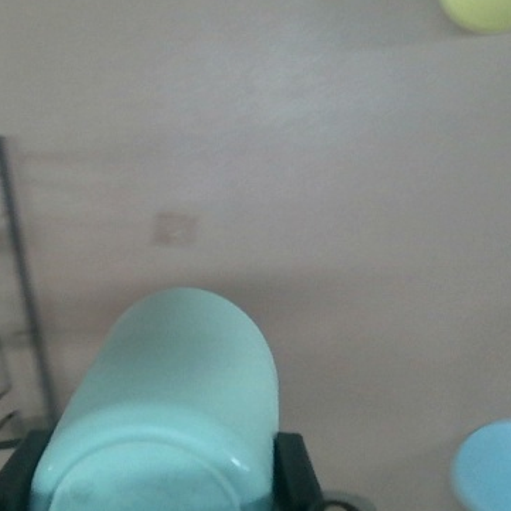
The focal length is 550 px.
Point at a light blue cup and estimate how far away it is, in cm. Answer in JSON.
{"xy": [152, 504], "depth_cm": 11.9}
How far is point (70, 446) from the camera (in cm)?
12.2
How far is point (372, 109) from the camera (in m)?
0.37
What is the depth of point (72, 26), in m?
0.38
